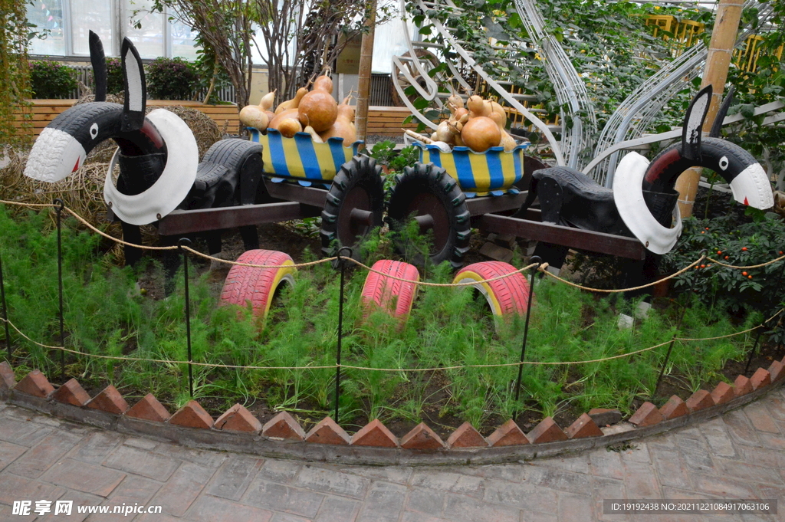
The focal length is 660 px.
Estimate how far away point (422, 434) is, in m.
2.939
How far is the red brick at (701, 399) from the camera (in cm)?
349.6
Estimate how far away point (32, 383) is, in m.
3.160
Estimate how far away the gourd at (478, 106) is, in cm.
490.6
